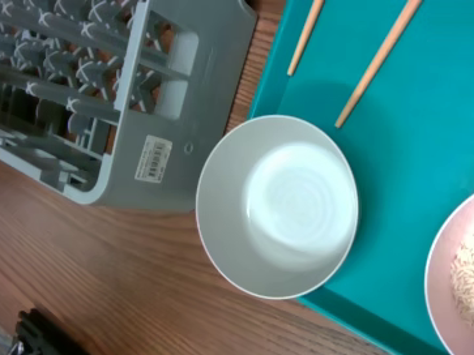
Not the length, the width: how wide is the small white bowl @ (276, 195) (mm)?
approx. 112 millimeters
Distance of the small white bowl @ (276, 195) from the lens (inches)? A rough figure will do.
approx. 13 inches
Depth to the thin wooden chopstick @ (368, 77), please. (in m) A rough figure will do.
approx. 0.28 meters
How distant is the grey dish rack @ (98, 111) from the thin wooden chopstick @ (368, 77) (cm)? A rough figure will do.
approx. 20 centimeters
